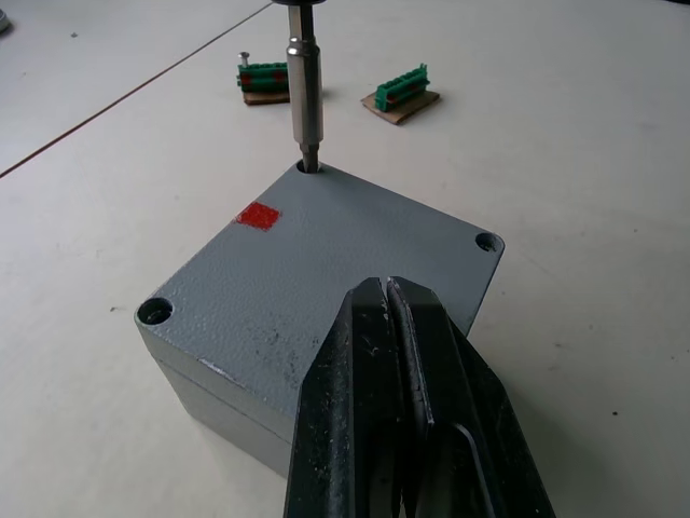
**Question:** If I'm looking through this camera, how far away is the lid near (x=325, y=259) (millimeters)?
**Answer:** 118 mm.

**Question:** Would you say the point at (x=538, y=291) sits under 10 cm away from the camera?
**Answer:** No.

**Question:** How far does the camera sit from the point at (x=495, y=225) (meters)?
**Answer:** 0.212 m.

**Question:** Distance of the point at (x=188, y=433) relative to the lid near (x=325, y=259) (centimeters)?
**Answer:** 7.6 cm.

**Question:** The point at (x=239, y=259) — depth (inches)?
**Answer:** 4.5 in.

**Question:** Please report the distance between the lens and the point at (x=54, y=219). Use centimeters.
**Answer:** 19.2 cm.

